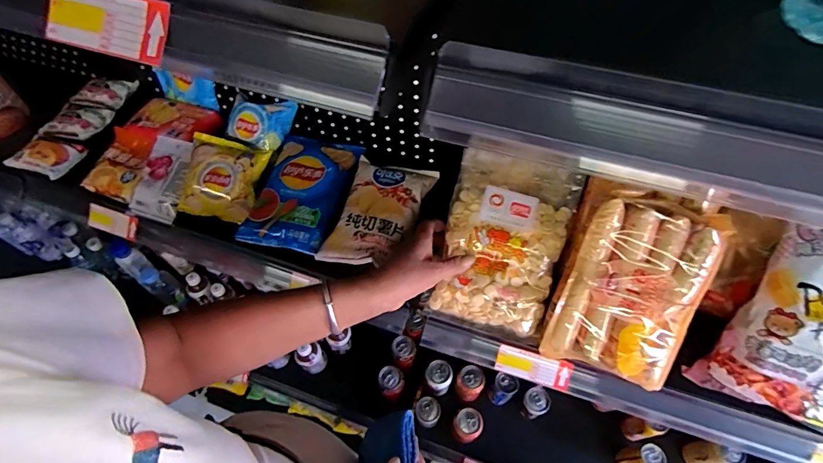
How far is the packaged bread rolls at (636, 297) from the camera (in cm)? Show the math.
Endpoints: (664, 193), (608, 371)
Physical size ≈ 21.6 cm
Size in the image = √((664 − 608)² + (371 − 193)²) = 187 px
Focal length ≈ 420 px
Distance = focal length × physical size / size in the image = 420 × 21.6 / 187 = 48.5 cm
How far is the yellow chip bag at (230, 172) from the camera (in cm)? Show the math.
Endpoints: (227, 139), (207, 216)
Physical size ≈ 12.2 cm
Size in the image = √((227 − 207)² + (216 − 139)²) = 80 px
Distance = focal length × physical size / size in the image = 420 × 12.2 / 80 = 64.0 cm
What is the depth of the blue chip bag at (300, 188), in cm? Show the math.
Endpoints: (236, 239), (364, 149)
Physical size ≈ 23.9 cm
Size in the image = √((364 − 236)² + (239 − 149)²) = 156 px
Distance = focal length × physical size / size in the image = 420 × 23.9 / 156 = 64.3 cm
